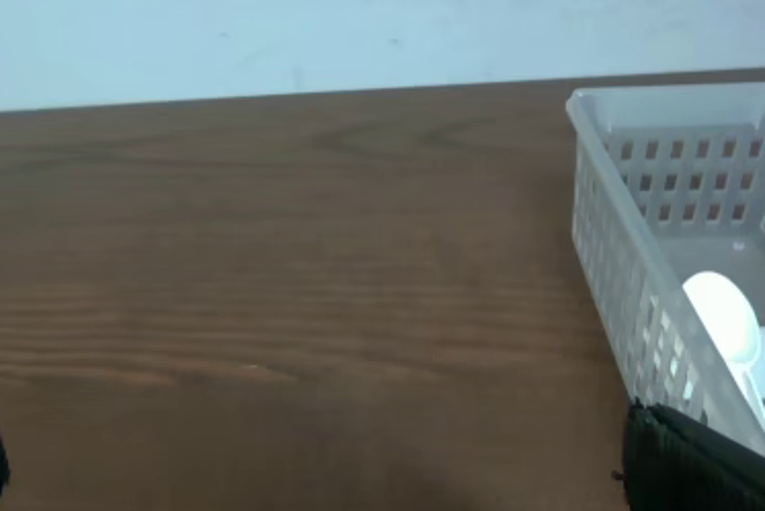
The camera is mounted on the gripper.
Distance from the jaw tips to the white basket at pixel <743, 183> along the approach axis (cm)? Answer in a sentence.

The forward distance from the fingertips along the approach axis to the white basket at pixel <743, 183> is 26.9 cm.

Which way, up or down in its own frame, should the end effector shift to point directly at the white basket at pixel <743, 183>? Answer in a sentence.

To aim directly at the white basket at pixel <743, 183>, the end effector must shift, in its own frame, down.

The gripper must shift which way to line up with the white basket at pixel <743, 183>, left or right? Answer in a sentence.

With the gripper as reference, the white basket at pixel <743, 183> sits to the right.

